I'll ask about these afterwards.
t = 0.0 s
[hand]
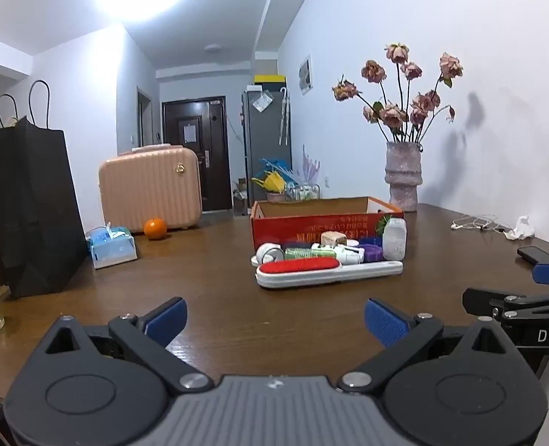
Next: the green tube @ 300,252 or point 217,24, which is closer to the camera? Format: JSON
{"answer": "green tube @ 300,252"}

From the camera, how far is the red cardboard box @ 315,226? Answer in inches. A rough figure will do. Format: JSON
{"answer_in": 22}

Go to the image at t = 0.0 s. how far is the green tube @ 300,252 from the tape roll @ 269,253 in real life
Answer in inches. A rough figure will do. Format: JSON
{"answer_in": 2}

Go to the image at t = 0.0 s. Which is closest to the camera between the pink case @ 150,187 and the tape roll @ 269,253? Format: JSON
{"answer": "tape roll"}

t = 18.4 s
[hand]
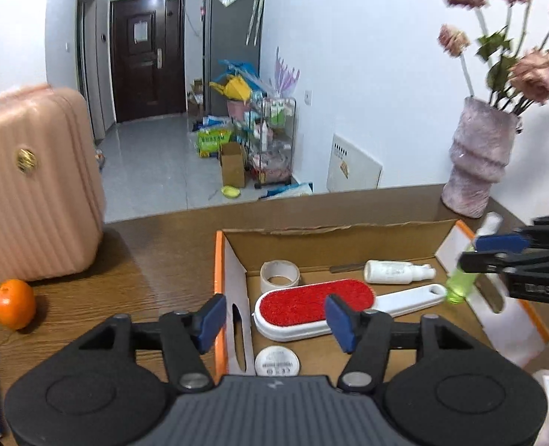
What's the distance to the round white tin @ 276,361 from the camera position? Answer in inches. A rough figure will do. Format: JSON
{"answer_in": 9}

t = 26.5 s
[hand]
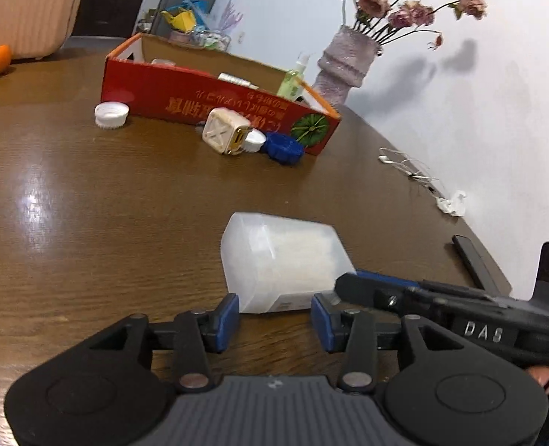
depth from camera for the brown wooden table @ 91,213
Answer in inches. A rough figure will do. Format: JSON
{"answer_in": 7}

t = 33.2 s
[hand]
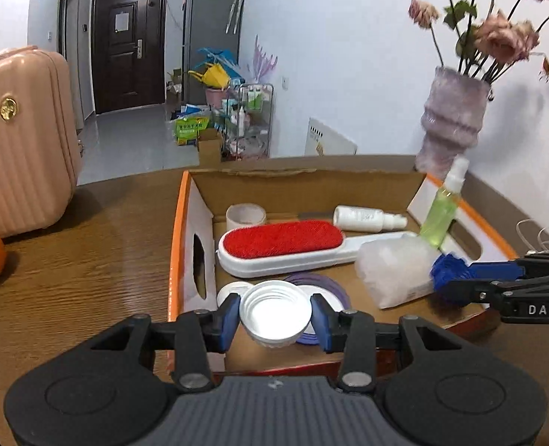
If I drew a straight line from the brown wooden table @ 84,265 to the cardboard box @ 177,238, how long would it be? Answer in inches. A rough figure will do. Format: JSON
{"answer_in": 6}

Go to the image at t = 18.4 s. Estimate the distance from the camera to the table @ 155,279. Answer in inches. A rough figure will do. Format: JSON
{"answer_in": 13}

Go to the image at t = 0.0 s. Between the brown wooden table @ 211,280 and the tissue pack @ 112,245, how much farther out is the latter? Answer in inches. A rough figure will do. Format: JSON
{"answer_in": 3}

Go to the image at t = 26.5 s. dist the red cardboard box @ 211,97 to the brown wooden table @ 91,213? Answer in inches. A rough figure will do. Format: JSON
{"answer_in": 8}

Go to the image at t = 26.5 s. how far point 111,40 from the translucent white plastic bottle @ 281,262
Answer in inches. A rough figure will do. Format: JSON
{"answer_in": 186}

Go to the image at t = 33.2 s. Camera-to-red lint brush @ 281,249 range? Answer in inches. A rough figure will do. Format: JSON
{"answer_in": 10}

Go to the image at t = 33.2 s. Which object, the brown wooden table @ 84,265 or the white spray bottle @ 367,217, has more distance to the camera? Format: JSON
{"answer": "white spray bottle"}

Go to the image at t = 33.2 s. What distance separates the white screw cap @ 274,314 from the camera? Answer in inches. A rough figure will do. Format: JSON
{"answer_in": 5}

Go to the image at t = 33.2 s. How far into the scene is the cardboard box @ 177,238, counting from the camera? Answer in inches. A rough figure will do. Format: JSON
{"answer_in": 8}

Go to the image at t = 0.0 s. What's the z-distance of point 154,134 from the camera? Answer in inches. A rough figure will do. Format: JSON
{"answer_in": 164}

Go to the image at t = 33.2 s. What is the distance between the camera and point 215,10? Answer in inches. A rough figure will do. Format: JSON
{"answer_in": 81}

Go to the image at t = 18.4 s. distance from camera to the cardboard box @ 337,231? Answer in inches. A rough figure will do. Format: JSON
{"answer_in": 12}

